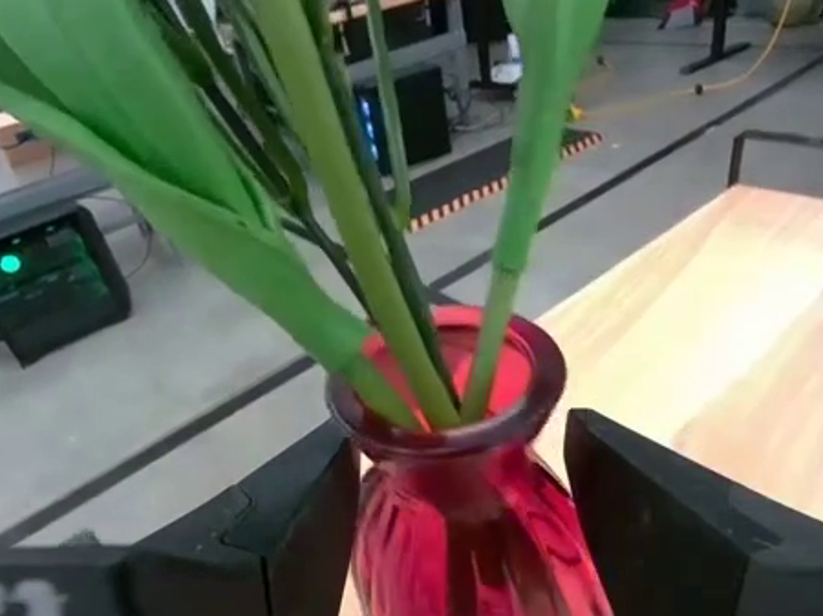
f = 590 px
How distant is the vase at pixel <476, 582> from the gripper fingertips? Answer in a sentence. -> Measured at the fingertips, my distance to the vase at pixel <476, 582> is 2.5 cm.
